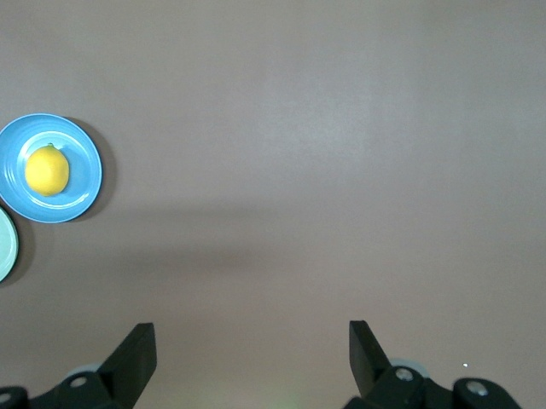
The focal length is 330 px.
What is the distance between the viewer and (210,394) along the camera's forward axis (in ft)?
2.245

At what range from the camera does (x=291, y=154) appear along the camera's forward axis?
24.28 inches

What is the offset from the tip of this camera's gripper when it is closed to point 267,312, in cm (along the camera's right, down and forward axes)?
(-0.4, 15.4, 49.6)

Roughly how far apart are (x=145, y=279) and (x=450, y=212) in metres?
0.608

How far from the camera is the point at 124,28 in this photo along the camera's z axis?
582 mm

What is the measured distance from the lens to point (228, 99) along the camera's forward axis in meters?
0.602

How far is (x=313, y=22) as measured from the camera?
23.01 inches

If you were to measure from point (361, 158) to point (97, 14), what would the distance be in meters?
0.539

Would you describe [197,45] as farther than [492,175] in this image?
No

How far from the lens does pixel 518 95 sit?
60.6cm

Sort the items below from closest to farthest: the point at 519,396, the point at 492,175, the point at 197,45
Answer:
the point at 197,45 → the point at 492,175 → the point at 519,396

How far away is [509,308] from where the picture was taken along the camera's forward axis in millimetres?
665

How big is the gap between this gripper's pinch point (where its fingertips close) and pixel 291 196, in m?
0.472

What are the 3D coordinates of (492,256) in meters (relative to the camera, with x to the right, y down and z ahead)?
(0.432, 0.101, 0.649)

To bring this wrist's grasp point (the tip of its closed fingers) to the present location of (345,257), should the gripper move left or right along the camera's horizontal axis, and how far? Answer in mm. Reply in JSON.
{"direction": "right", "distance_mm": 150}

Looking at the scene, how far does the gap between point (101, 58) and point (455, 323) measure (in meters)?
0.851

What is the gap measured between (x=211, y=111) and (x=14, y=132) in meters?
0.355

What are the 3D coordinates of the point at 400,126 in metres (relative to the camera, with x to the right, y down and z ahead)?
(0.233, -0.148, 0.611)

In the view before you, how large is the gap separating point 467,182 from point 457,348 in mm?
343

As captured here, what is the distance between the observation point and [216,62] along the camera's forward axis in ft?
1.943

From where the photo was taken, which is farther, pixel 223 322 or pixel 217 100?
pixel 223 322

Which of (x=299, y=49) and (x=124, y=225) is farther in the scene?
(x=124, y=225)

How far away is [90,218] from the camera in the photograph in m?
0.630

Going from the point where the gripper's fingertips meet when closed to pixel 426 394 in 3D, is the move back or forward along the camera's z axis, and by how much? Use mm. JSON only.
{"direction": "back", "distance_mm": 66}

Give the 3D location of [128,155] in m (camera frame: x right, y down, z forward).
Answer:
(-0.274, -0.094, 0.614)

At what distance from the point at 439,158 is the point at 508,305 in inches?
13.28

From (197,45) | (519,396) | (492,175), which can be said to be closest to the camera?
(197,45)
